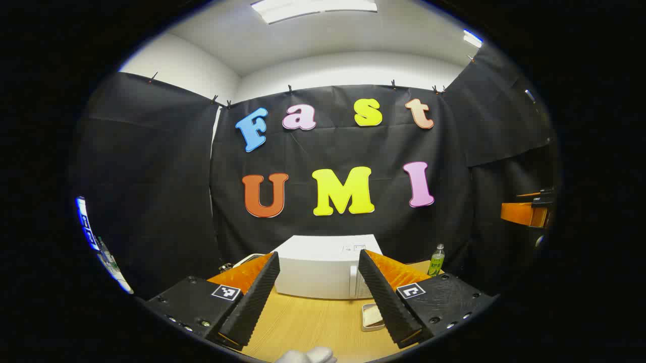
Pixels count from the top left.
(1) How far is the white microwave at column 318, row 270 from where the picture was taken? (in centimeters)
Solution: around 43.1 cm
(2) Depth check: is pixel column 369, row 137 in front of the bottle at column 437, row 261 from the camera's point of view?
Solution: no
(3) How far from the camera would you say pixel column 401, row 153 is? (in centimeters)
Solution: around 82.3 cm
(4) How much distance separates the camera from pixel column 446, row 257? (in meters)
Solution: around 0.696 m
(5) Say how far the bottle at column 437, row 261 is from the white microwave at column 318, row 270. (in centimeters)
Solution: around 44.3 cm
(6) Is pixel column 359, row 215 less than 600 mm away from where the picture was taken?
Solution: no
